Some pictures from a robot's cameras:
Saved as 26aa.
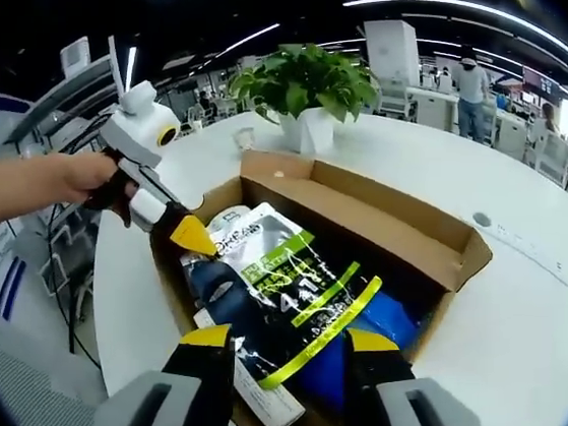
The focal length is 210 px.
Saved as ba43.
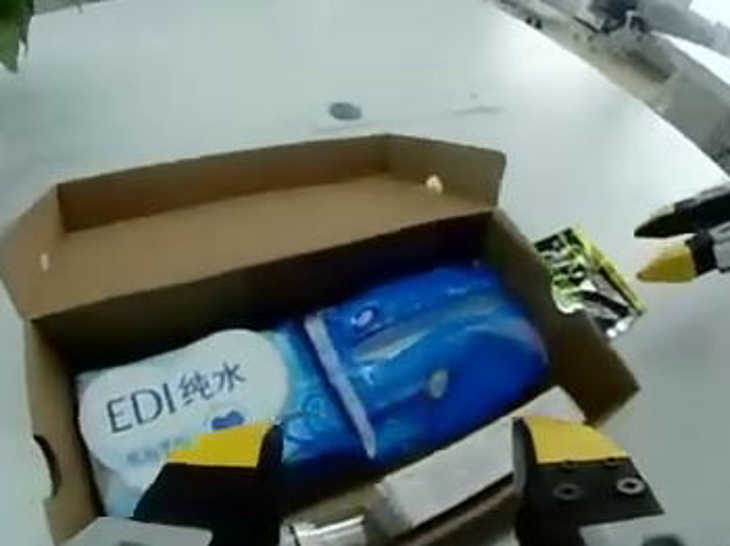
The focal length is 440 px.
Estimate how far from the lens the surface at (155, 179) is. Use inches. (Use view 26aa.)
8.4 inches

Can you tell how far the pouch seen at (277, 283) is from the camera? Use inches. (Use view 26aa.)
6.5 inches

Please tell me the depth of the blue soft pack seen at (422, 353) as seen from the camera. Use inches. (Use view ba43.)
9.5 inches

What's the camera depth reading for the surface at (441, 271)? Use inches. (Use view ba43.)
11.2 inches

